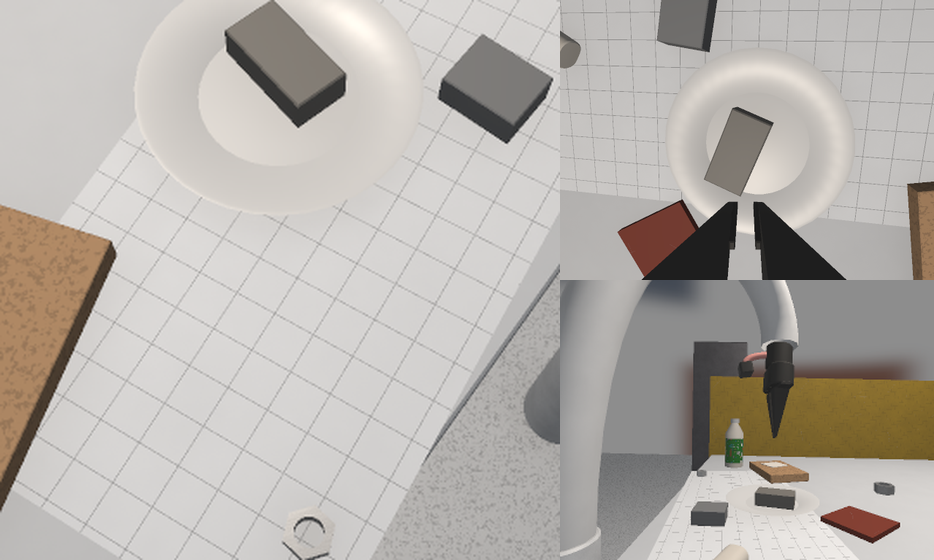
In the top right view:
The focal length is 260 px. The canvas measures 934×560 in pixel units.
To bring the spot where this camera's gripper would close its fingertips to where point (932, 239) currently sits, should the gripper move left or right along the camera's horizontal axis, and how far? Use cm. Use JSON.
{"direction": "right", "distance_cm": 16.6}

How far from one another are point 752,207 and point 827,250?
0.306 ft

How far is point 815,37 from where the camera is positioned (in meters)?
0.238

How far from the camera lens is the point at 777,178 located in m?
0.264

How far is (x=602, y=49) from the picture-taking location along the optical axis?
27.4 cm

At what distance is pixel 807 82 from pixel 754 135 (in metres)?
0.068

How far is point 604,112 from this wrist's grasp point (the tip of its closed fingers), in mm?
227

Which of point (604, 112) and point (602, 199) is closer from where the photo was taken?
point (604, 112)

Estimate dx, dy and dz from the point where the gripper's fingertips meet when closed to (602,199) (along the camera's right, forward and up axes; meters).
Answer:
(-0.171, 0.173, -0.037)

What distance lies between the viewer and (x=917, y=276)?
25.1 centimetres

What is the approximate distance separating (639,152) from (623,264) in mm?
147

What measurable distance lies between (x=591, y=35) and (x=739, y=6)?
0.160m

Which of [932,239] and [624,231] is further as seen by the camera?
[624,231]

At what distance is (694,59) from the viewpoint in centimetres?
26.0

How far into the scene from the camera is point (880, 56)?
0.763ft

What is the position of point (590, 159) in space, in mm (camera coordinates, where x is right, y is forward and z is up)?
(-182, 301, -23)

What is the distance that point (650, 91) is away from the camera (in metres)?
0.274

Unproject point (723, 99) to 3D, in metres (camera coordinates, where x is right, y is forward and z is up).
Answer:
(-0.024, 0.257, 0.040)

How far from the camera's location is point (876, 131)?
0.244 meters

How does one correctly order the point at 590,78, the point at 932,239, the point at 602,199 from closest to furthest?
the point at 932,239 → the point at 590,78 → the point at 602,199

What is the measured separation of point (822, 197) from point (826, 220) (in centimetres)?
3.5

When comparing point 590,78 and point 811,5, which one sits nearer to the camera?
point 811,5

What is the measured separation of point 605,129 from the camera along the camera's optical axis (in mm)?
291

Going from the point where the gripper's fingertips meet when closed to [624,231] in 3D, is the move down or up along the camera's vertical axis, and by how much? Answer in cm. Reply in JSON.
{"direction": "down", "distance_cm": 7.2}

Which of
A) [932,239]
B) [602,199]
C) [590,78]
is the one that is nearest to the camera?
[932,239]

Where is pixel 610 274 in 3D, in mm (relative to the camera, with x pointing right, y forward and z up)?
(-172, 326, -170)

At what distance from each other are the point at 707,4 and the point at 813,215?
0.715 ft
